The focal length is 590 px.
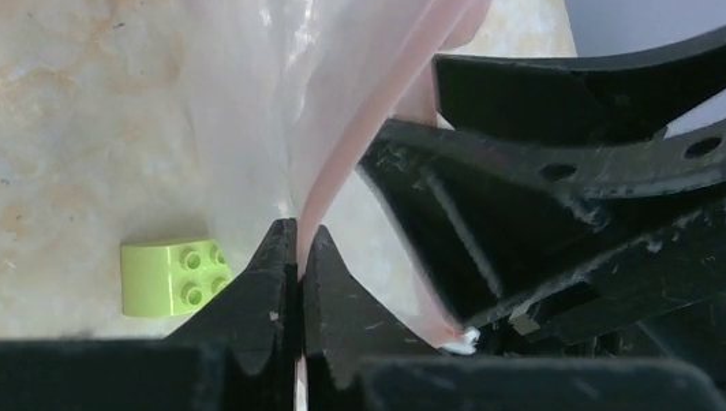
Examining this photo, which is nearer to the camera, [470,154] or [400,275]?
[470,154]

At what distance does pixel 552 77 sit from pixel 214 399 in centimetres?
19.9

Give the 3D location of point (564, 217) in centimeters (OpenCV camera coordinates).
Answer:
(5.1, 0.3, 15.9)

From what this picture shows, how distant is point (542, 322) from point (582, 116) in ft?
0.248

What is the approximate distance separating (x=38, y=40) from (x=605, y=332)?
0.744ft

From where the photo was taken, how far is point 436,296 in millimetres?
199

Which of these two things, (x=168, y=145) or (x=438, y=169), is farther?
(x=168, y=145)

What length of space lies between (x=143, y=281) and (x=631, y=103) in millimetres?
201

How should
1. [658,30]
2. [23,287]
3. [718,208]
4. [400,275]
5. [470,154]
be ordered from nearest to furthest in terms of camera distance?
[718,208], [470,154], [23,287], [400,275], [658,30]

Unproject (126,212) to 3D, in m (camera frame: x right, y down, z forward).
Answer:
(-0.105, 0.003, 0.253)

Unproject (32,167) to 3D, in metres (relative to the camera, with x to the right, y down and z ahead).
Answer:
(-0.132, -0.015, 0.222)

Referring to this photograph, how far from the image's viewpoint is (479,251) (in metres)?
0.180

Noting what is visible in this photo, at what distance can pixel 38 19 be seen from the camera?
0.220 meters

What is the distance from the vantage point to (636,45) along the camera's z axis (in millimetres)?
623

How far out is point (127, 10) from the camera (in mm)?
249

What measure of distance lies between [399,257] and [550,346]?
0.697 feet

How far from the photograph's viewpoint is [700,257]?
0.461ft

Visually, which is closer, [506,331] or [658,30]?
[506,331]

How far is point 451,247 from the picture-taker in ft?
0.636

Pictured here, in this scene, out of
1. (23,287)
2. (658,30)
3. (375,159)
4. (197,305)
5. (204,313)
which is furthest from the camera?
(658,30)

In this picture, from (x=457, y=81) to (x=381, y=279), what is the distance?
18.3 cm

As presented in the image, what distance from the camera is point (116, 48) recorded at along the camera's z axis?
0.805ft

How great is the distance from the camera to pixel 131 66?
0.252 meters
